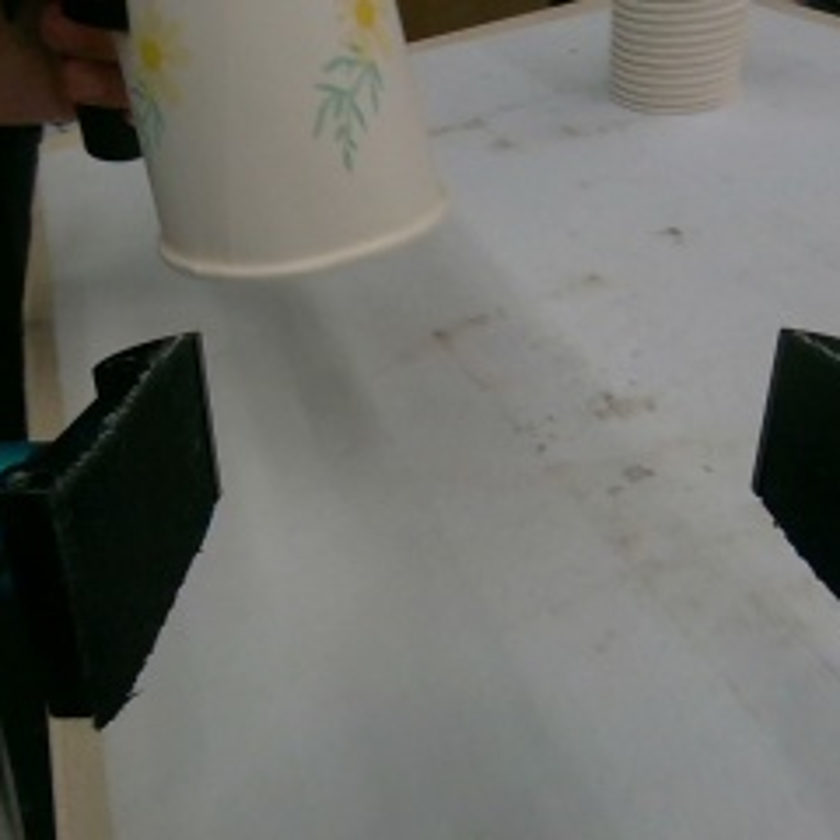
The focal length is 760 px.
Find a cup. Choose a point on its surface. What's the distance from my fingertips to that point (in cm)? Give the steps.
Where the fingertips would meet: pixel (486, 463), depth ≈ 11.2 cm
Cup: pixel (677, 36), depth ≈ 39.6 cm
Forward = object depth - fingertip depth = 39.6 - 11.2 = 28.4 cm
Right of the fingertips ≈ 12.3 cm
Down from the fingertips ≈ -20.7 cm
Total distance = √(forward² + right² + down²) = √(28.4² + 12.3² + (-20.7)²) = 37.2 cm
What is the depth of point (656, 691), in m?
0.179
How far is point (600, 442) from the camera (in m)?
0.241
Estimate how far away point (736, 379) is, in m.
0.255
